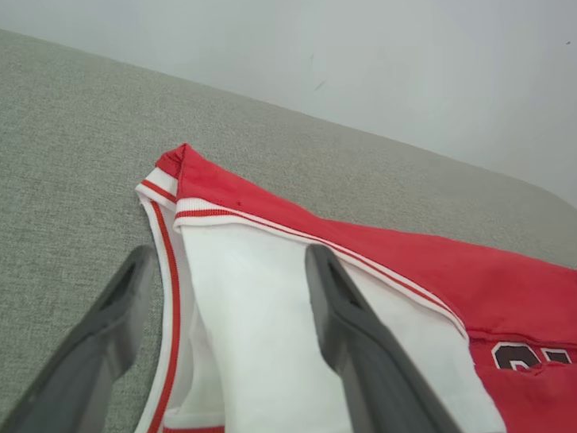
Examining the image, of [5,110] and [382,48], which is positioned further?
[382,48]

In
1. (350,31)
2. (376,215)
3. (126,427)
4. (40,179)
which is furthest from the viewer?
(350,31)

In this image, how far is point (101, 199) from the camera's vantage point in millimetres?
199

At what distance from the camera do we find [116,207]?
0.199 m

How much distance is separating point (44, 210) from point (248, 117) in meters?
0.233

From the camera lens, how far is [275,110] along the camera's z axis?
42.4cm

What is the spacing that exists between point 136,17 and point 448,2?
45.2 cm

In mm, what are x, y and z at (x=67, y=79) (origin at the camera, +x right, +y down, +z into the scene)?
(-174, -109, 283)

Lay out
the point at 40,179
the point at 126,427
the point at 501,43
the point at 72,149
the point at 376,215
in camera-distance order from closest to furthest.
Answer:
the point at 126,427
the point at 40,179
the point at 72,149
the point at 376,215
the point at 501,43

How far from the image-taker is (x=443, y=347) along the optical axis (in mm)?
200

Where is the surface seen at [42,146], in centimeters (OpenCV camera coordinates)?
(-14.5, -4.2, 20.8)

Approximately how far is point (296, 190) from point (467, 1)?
1.675ft

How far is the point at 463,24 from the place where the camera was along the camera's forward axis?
2.084 feet

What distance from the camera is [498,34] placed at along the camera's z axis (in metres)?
0.663

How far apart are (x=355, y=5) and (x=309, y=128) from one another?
26.9cm

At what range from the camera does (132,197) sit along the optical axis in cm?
21.0

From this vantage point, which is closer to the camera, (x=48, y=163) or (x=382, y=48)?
(x=48, y=163)

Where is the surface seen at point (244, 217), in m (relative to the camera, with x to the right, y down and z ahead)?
(-0.023, 0.000, 0.196)

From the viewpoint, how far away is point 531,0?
2.110 feet

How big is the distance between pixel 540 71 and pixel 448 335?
2.307ft

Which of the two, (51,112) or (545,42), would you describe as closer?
(51,112)

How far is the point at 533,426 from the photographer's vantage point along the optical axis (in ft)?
0.709

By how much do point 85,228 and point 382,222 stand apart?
0.713 ft
